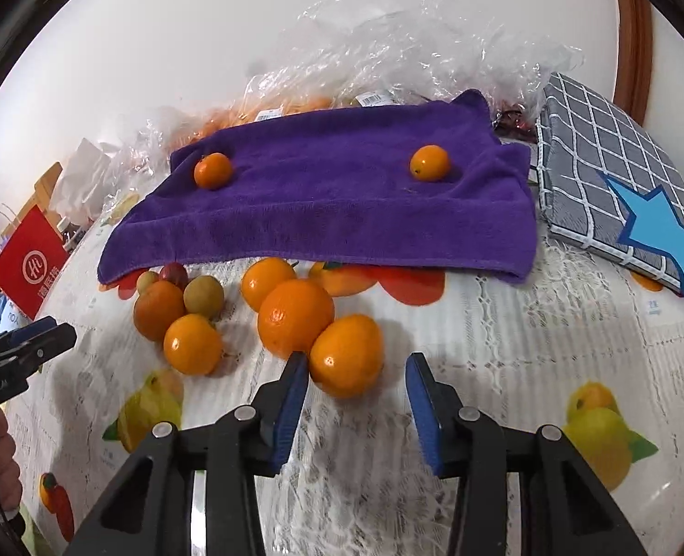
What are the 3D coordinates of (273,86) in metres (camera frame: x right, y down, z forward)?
(-0.114, -0.305, 0.368)

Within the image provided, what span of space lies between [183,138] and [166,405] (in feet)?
1.331

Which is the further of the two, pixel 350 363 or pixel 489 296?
pixel 489 296

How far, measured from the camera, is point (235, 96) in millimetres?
428

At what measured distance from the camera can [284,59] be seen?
1.147 feet

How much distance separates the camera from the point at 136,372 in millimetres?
150

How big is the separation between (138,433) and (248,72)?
0.512 meters

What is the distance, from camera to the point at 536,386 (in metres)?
0.109

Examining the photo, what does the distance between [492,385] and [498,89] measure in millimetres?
328

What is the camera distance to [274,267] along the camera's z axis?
153 mm

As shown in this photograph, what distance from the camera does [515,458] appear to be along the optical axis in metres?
0.056

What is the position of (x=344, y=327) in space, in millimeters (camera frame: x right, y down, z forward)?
(1, 21, 121)

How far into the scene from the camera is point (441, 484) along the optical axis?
0.090 m

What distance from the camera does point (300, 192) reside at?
23.8 centimetres

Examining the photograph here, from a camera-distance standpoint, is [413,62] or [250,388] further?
[413,62]

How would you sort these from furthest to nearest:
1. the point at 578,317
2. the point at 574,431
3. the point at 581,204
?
the point at 581,204
the point at 578,317
the point at 574,431

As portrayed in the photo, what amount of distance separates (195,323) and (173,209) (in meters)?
0.165
